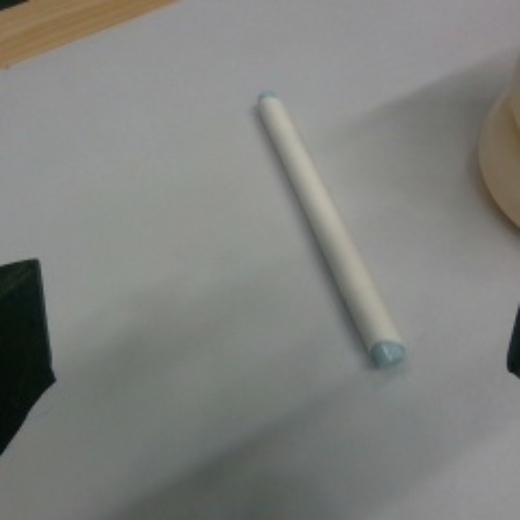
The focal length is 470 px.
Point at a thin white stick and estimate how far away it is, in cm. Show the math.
Pixel: (328, 228)
Endpoints: (312, 238), (343, 223)
Size in pixels = √((343 - 312)² + (238 - 223)²) = 34 px
True size ≈ 1.4 cm
Depth = focal length · true size / size in pixels = 470 · 1.4 / 34 = 19.4 cm
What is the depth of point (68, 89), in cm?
26.2
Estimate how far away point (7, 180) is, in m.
0.23
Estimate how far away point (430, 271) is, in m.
0.19
